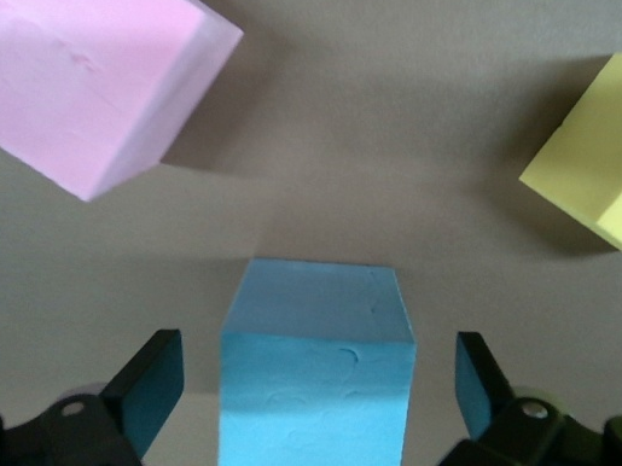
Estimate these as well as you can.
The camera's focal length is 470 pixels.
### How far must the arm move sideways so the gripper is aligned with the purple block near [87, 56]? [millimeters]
left by 58

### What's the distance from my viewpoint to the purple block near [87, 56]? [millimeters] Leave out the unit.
122

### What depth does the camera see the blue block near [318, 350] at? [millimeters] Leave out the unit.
142

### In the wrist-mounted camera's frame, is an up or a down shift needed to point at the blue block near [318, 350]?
up

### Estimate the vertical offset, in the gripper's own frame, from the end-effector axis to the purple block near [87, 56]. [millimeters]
up by 99

